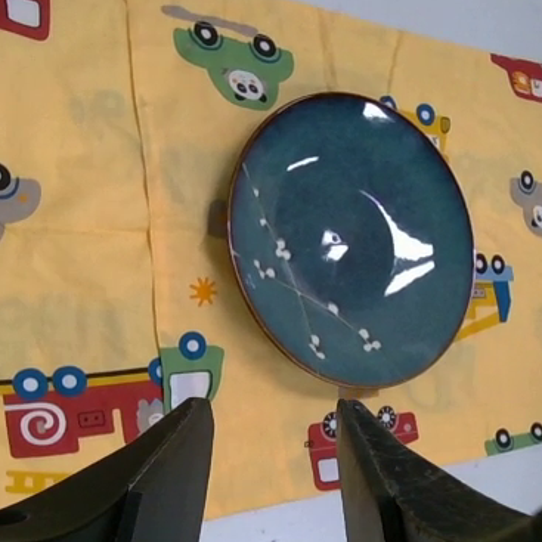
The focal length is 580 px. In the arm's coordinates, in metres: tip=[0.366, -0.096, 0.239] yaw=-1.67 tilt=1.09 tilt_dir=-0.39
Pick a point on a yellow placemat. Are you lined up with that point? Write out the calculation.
Yellow placemat: pixel (40, 294)
Where the gripper would land if lowered vertically: (106, 414)
Error right in the image ≈ -0.040 m
Error up in the image ≈ 0.069 m
Image right, in the arm's axes = (cos(yaw), sin(yaw)) = (cos(-1.67), sin(-1.67)) = (-0.099, -0.995)
Image up, in the arm's axes = (-sin(yaw), cos(yaw)) = (0.995, -0.099)
Move = error right × image right + error up × image up = -0.040 × (-0.099, -0.995) + 0.069 × (0.995, -0.099) = (0.073, 0.033) m
Goal = tip + move = (0.366, -0.096) + (0.073, 0.033) = (0.439, -0.063) m
Distance to move = √(0.073² + 0.033²) = 0.080 m
Lined up (within 0.02 m)? 0.080 ≥ 0.02, so no
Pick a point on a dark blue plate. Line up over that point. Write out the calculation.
Dark blue plate: pixel (349, 256)
Where the gripper would land if lowered vertically: (106, 414)
Error right in the image ≈ 0.170 m
Error up in the image ≈ 0.116 m
Image right, in the arm's axes = (cos(yaw), sin(yaw)) = (cos(-1.67), sin(-1.67)) = (-0.099, -0.995)
Image up, in the arm's axes = (-sin(yaw), cos(yaw)) = (0.995, -0.099)
Move = error right × image right + error up × image up = 0.170 × (-0.099, -0.995) + 0.116 × (0.995, -0.099) = (0.099, -0.181) m
Goal = tip + move = (0.366, -0.096) + (0.099, -0.181) = (0.465, -0.277) m
Distance to move = √(0.099² + (-0.181)²) = 0.206 m
Lined up before the move (within 0.02 m)? 0.206 ≥ 0.02, so no
